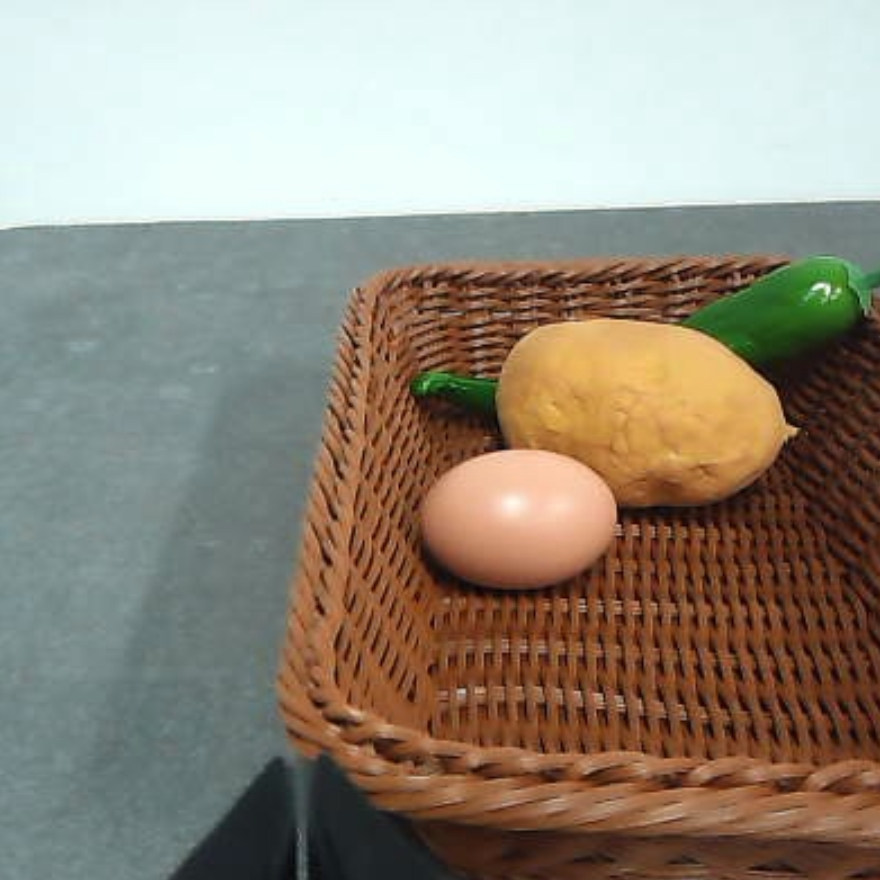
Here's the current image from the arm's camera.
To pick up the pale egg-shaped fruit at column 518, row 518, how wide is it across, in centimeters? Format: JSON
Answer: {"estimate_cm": 5.8}
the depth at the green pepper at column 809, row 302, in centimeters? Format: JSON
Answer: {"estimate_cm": 35.8}
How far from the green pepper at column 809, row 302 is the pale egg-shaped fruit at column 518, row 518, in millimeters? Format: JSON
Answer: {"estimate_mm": 148}
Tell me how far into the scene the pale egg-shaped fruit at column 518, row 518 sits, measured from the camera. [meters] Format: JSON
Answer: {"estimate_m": 0.300}
